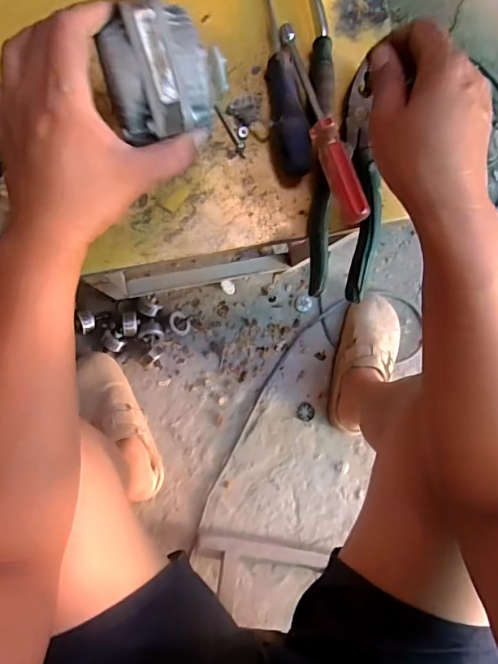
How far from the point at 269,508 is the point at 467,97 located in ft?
2.304

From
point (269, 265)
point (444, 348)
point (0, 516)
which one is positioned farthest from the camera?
point (269, 265)

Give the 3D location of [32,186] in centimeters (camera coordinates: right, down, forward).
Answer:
(-12.6, -8.5, 27.2)

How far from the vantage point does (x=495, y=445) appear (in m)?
0.285

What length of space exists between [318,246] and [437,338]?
0.429 feet

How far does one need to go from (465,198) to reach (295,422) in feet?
1.991

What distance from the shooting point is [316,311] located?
0.840 m

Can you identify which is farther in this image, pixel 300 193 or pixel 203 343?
pixel 203 343

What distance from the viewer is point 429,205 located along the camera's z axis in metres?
0.273

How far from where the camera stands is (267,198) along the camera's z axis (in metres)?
0.396

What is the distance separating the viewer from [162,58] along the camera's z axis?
27.9 centimetres

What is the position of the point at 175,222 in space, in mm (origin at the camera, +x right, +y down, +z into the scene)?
(-61, -90, 383)

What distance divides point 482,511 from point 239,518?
1.890ft

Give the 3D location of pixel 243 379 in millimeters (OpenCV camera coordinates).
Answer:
(-10, 83, 814)

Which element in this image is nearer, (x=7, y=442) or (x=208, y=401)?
(x=7, y=442)

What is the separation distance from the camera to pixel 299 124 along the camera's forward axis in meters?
0.373

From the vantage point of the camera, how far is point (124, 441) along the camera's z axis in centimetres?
69.0

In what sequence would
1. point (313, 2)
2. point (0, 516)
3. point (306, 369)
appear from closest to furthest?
point (0, 516)
point (313, 2)
point (306, 369)

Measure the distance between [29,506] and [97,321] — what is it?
20.85 inches

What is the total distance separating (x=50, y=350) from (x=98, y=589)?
203 mm

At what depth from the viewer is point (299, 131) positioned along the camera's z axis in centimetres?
37.3

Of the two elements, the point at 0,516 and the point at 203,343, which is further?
the point at 203,343

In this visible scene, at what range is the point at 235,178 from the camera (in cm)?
39.1
